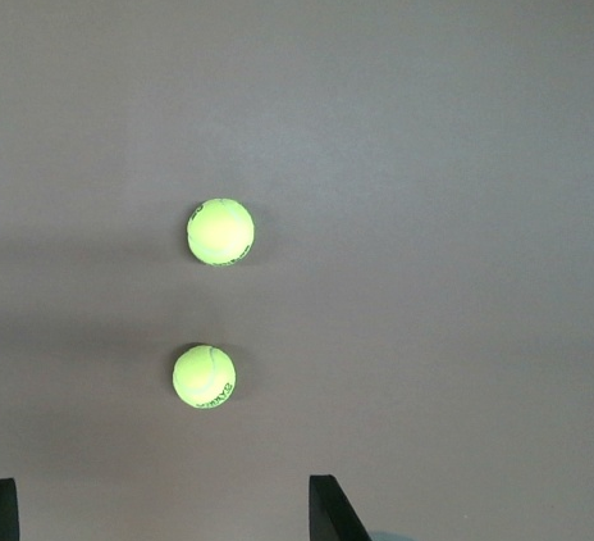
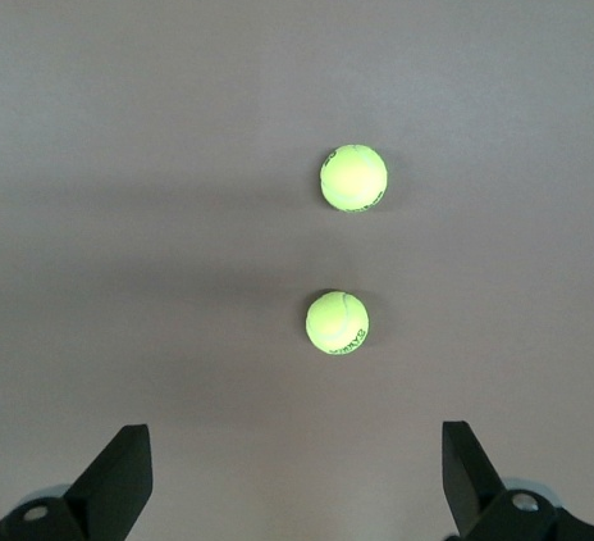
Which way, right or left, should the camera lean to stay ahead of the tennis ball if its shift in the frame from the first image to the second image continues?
Right.
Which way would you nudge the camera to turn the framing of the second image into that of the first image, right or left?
Right.
